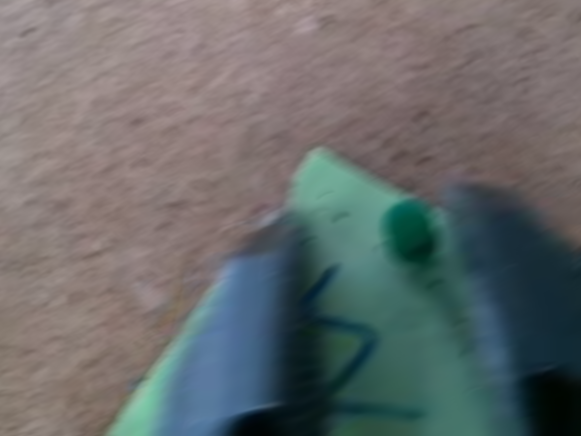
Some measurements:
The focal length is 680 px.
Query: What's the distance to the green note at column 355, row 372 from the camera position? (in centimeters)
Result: 10.2 cm.
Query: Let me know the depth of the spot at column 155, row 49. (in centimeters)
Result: That's 14.1 cm.
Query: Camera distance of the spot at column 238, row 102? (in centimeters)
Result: The depth is 13.1 cm.
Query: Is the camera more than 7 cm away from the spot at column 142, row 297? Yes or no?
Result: yes
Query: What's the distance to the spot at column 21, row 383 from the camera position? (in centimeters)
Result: I'd say 11.1 cm.
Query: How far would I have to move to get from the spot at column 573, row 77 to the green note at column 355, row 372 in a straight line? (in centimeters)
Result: Just about 6.6 cm.
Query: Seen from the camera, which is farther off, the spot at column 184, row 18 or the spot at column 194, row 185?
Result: The spot at column 184, row 18 is further.
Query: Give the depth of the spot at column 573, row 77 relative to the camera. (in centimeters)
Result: 12.1 cm or so.
